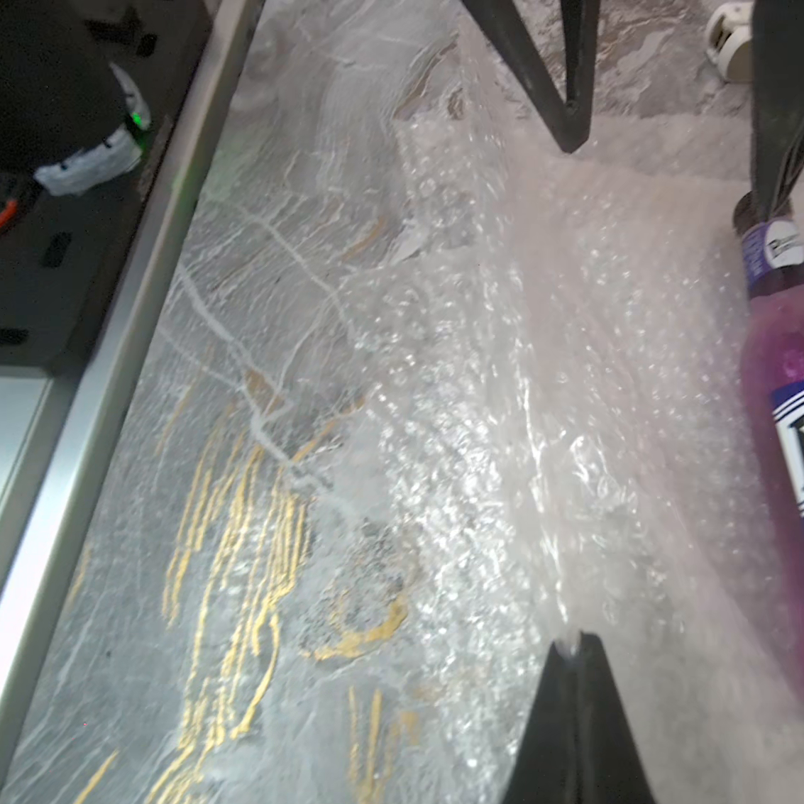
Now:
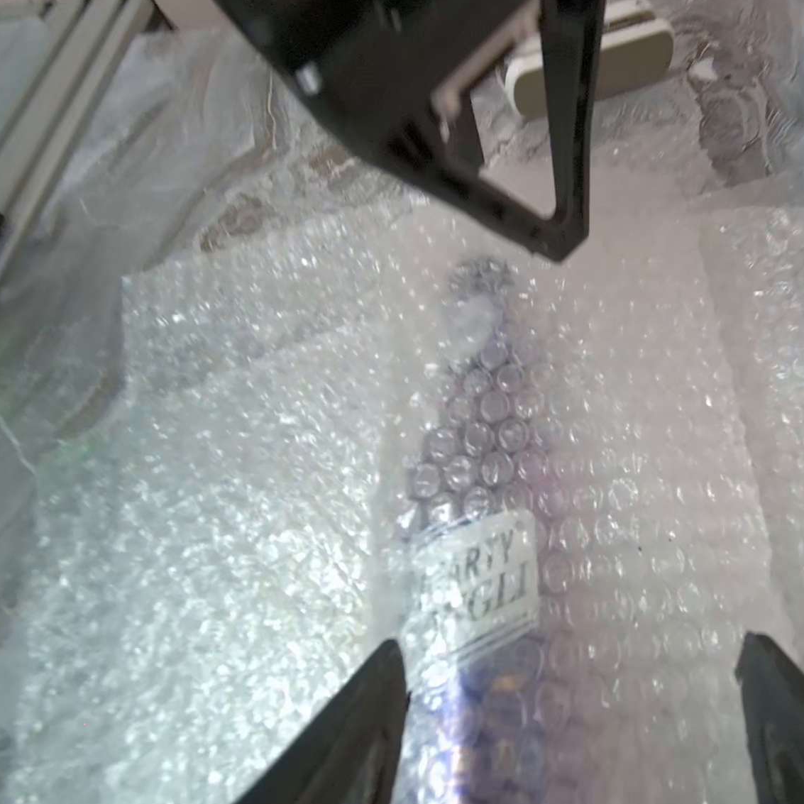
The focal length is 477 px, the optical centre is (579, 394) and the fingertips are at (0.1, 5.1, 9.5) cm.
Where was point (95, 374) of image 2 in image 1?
[369, 210]
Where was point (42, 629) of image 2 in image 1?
[388, 436]
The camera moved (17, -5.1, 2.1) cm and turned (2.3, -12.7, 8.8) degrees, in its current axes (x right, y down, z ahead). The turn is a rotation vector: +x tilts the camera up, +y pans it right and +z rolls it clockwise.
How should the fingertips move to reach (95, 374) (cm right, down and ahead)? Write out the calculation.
In image 1: (369, 210)
Lens distortion: small
Without the rotation = (369, 210) rotated by (-2.3, 12.7, -8.8) degrees = (466, 268)
Shift in x = 466 - 95 = 371 px
Pixels from centre = 466 - 579 = -113 px
Depth = (focal length * move right - pixels from centre * move ahead) / shift = (477 * 17 - (-113) * 2.1) / 371 = (8109 - (-237.3)) / 371 = 8346.3 / 371 = 22.5 cm
Right of the camera = (x - centre x) * depth / focal length = (95 - 579) * 22.5 / 477 = -22.8 cm
Down from the camera = (y - centre y) * depth / focal length = (374 - 394) * 22.5 / 477 = -0.9 cm
From the fingertips = (right, down, depth) - fingertips = (-22.8, -0.9, 22.5) - (0.1, 5.1, 9.5) = (-22.9, -6.0, 13.0) cm
Between the fingers? no
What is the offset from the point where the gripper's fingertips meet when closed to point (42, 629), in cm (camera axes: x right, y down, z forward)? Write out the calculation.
In image 1: (388, 436)
Lens distortion: small
Without the rotation = (388, 436) rotated by (-2.3, 12.7, -8.8) degrees = (511, 472)
Shift in x = 511 - 42 = 469 px
Pixels from centre = 511 - 579 = -68 px
Depth = (focal length * move right - pixels from centre * move ahead) / shift = (477 * 17 - (-68) * 2.1) / 469 = (8109 - (-142.8)) / 469 = 8251.8 / 469 = 17.6 cm
Right of the camera ≈ -19.9 cm
Down from the camera ≈ 8.2 cm
From the fingertips = (right, down, depth) - fingertips = (-19.9, 8.2, 17.6) - (0.1, 5.1, 9.5) = (-20.0, 3.1, 8.1) cm
Between the fingers? no
